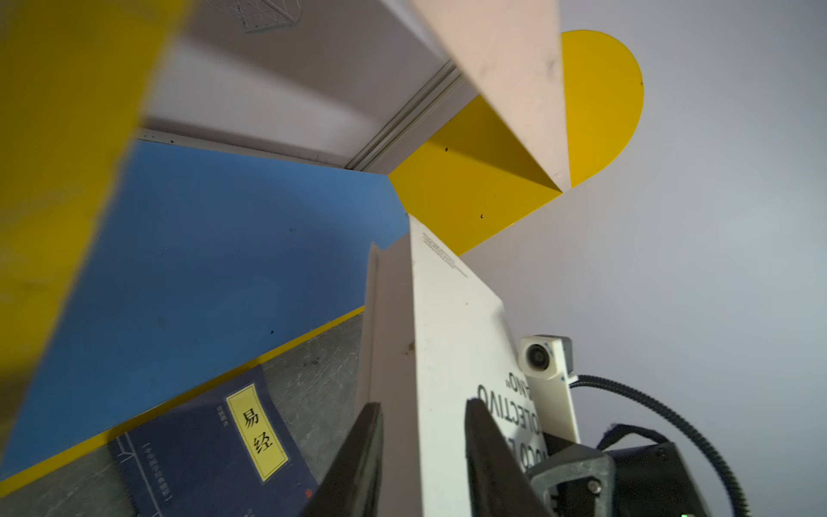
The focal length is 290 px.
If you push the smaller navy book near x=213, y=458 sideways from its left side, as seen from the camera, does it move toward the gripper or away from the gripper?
toward the gripper
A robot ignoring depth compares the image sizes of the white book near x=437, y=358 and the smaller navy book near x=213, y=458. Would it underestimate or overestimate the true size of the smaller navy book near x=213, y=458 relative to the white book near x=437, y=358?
underestimate
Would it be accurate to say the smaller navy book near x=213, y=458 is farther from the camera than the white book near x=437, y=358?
yes
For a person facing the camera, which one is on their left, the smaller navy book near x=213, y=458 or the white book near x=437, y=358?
the white book
